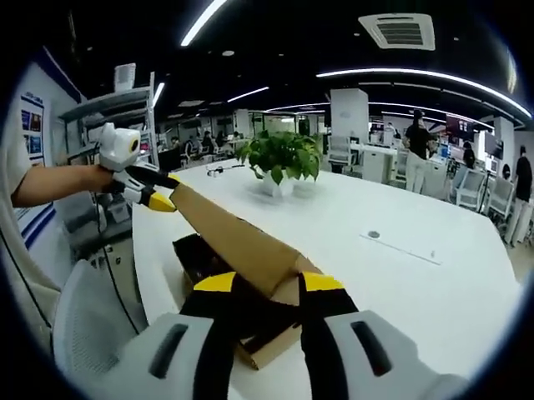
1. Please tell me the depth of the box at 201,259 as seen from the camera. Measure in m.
0.370
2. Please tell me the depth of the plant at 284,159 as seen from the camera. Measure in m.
0.685
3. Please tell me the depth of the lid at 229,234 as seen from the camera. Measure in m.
0.142
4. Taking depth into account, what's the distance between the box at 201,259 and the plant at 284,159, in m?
0.483
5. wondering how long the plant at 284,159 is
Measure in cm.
36.4
